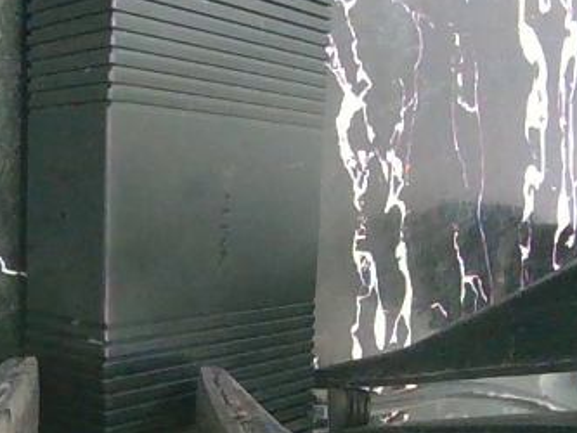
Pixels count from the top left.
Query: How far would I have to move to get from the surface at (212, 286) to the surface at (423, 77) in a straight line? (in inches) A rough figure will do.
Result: about 6 in
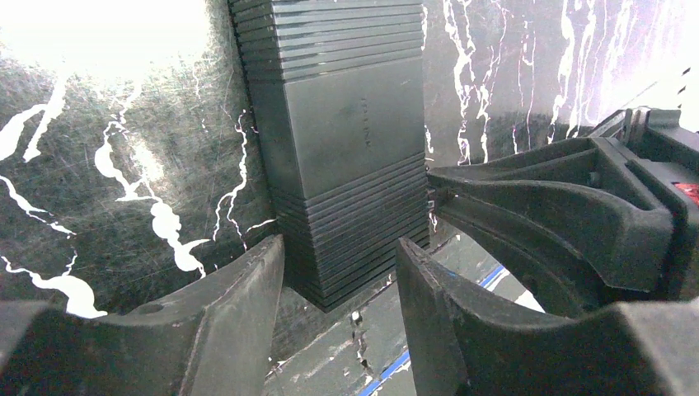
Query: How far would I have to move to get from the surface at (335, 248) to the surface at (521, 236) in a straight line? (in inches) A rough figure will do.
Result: about 3 in
